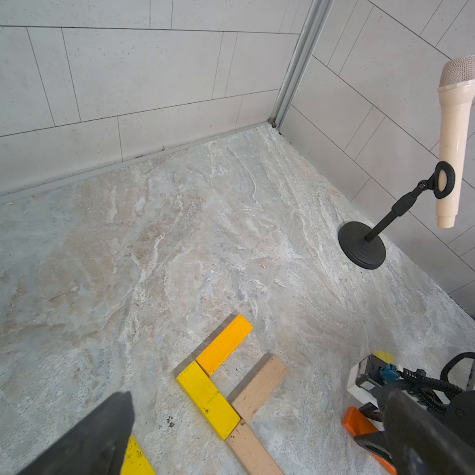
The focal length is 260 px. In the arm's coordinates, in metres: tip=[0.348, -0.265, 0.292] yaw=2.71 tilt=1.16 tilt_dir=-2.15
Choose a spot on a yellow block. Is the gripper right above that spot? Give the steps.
Yellow block: pixel (210, 401)
Going straight down, the gripper lands at: (182, 449)
Gap right in the picture ≈ 0.024 m
Gap up in the picture ≈ 0.045 m
Picture right, in the arm's axes = (cos(yaw), sin(yaw)) = (cos(2.71), sin(2.71)) = (-0.908, 0.418)
Picture up, in the arm's axes = (-sin(yaw), cos(yaw)) = (-0.418, -0.908)
Move = gap right * picture right + gap up * picture up = 0.024 * (-0.908, 0.418) + 0.045 * (-0.418, -0.908) = (-0.041, -0.031) m
Target = tip + move = (0.348, -0.265) + (-0.041, -0.031) = (0.307, -0.296) m
Length of the move = sqrt((-0.041)^2 + (-0.031)^2) = 0.051 m
Lined up (within 0.02 m)? 0.051 >= 0.02, so no
